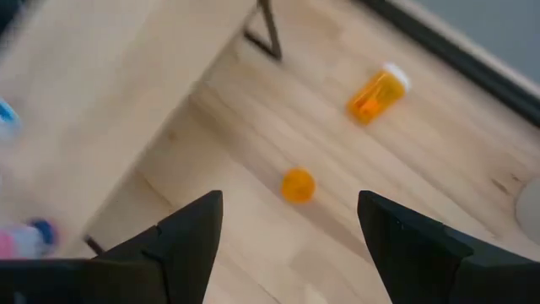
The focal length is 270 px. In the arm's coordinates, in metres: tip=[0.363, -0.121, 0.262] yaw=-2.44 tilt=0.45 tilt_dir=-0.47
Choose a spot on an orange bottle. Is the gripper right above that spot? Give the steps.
Orange bottle: pixel (297, 185)
Where the gripper would land: (311, 180)
Error right in the picture ≈ -0.015 m
Error up in the picture ≈ -0.006 m
Picture right, in the arm's axes = (cos(yaw), sin(yaw)) = (cos(-2.44), sin(-2.44)) = (-0.764, -0.645)
Picture up, in the arm's axes = (-sin(yaw), cos(yaw)) = (0.645, -0.764)
Move = error right * picture right + error up * picture up = -0.015 * (-0.764, -0.645) + (-0.006) * (0.645, -0.764) = (0.008, 0.014) m
Target = tip + move = (0.363, -0.121) + (0.008, 0.014) = (0.371, -0.107) m
Distance to move = sqrt(0.008^2 + 0.014^2) = 0.016 m
Lined up (within 0.02 m)? 0.016 < 0.02, so yes
